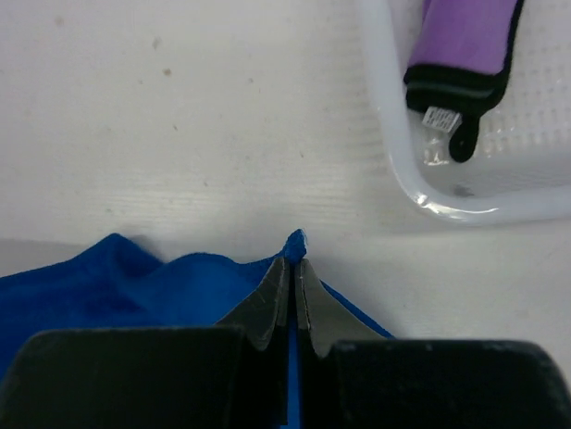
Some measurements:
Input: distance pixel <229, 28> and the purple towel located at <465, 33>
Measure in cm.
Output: 18.0
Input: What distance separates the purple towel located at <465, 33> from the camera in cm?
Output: 22.3
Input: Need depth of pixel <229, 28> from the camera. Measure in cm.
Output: 30.2
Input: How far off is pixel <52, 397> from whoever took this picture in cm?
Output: 3.0
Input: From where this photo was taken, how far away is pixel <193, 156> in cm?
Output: 30.1
